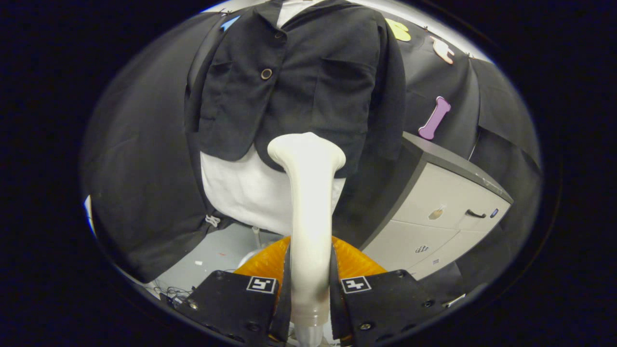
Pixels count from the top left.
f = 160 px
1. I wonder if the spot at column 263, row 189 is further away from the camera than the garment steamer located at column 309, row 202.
Yes.
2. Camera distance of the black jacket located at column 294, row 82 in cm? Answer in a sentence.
The range from the camera to the black jacket located at column 294, row 82 is 21.4 centimeters.
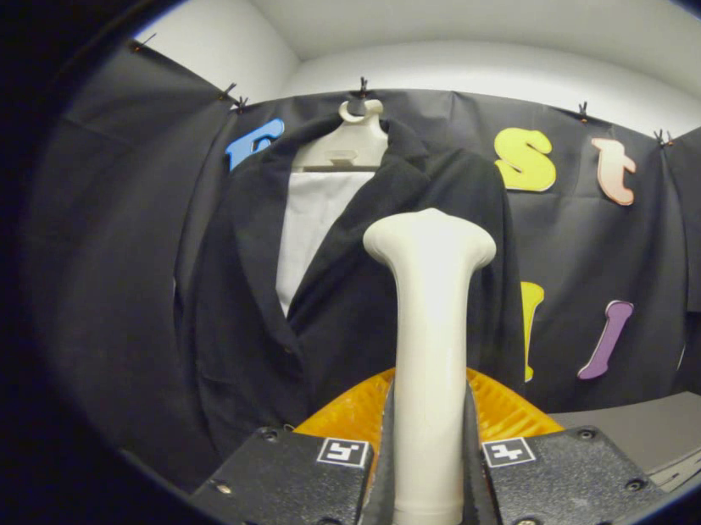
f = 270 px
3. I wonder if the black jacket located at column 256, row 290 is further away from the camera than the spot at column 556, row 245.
No.
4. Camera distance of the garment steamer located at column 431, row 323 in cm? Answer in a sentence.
The range from the camera to the garment steamer located at column 431, row 323 is 12.2 centimeters.
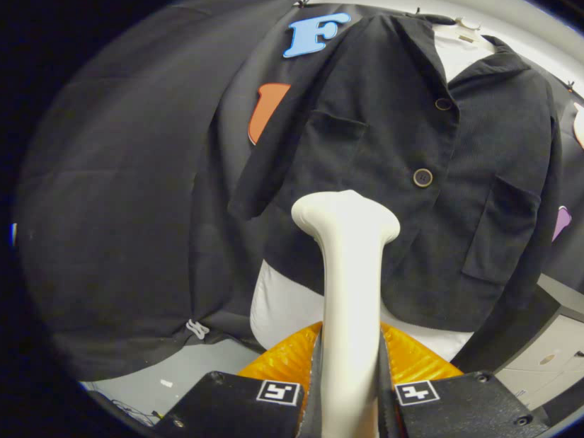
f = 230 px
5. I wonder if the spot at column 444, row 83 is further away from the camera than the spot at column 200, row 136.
No.
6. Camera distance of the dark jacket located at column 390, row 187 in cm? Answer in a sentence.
The range from the camera to the dark jacket located at column 390, row 187 is 25.2 centimeters.
